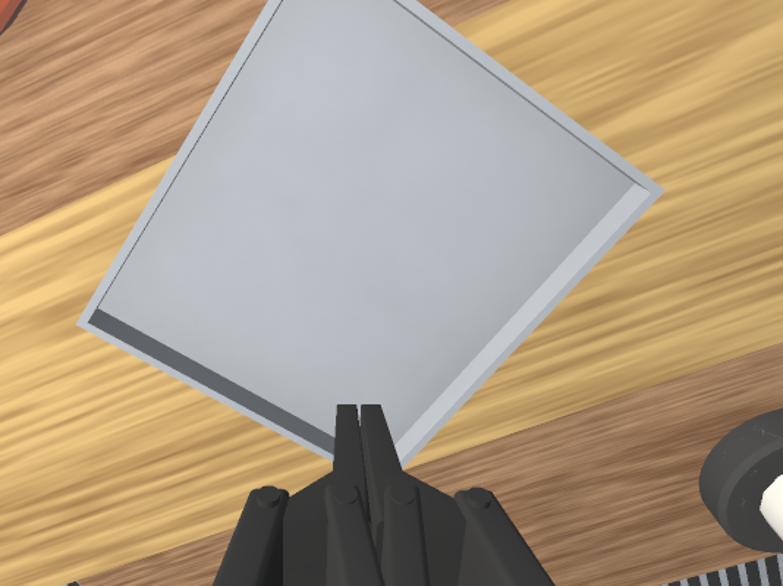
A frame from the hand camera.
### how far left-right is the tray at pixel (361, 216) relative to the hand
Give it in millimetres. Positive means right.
13

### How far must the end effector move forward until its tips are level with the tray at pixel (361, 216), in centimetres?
14.5

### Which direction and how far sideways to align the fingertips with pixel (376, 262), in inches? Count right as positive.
0.8

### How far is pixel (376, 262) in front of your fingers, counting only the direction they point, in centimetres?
14.6

